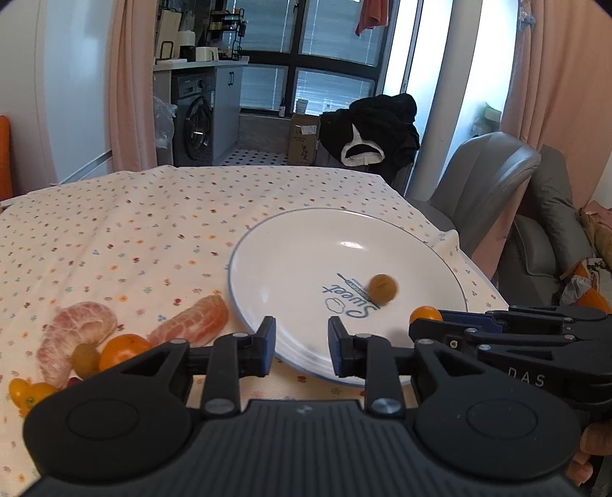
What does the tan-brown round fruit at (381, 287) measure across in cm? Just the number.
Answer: 2.7
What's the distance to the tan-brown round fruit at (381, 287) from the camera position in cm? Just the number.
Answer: 24.4
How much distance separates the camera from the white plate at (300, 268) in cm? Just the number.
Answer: 27.2
